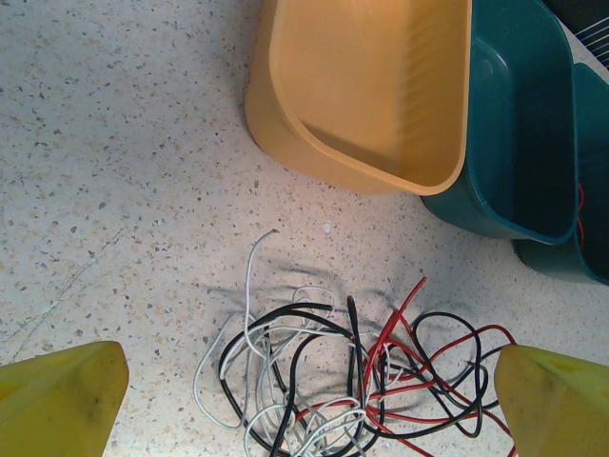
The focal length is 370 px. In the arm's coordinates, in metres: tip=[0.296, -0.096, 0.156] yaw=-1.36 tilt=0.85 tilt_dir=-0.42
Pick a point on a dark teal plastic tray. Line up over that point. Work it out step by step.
Dark teal plastic tray: pixel (514, 143)
Where the gripper would land: (171, 323)
Error right in the image ≈ 0.351 m
Error up in the image ≈ 0.184 m
Image right, in the arm's axes = (cos(yaw), sin(yaw)) = (cos(-1.36), sin(-1.36)) = (0.209, -0.978)
Image up, in the arm's axes = (-sin(yaw), cos(yaw)) = (0.978, 0.209)
Move = error right × image right + error up × image up = 0.351 × (0.209, -0.978) + 0.184 × (0.978, 0.209) = (0.253, -0.305) m
New position = tip + move = (0.296, -0.096) + (0.253, -0.305) = (0.549, -0.401) m
Distance to move = √(0.253² + (-0.305)²) = 0.396 m
Lined up before the move (within 0.02 m)? 0.396 ≥ 0.02, so no
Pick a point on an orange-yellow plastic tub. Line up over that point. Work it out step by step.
Orange-yellow plastic tub: pixel (371, 86)
Where the gripper would land: (171, 323)
Error right in the image ≈ 0.151 m
Error up in the image ≈ 0.194 m
Image right, in the arm's axes = (cos(yaw), sin(yaw)) = (cos(-1.36), sin(-1.36)) = (0.209, -0.978)
Image up, in the arm's axes = (-sin(yaw), cos(yaw)) = (0.978, 0.209)
Move = error right × image right + error up × image up = 0.151 × (0.209, -0.978) + 0.194 × (0.978, 0.209) = (0.221, -0.107) m
New position = tip + move = (0.296, -0.096) + (0.221, -0.107) = (0.517, -0.203) m
Distance to move = √(0.221² + (-0.107)²) = 0.246 m
Lined up before the move (within 0.02 m)? 0.246 ≥ 0.02, so no
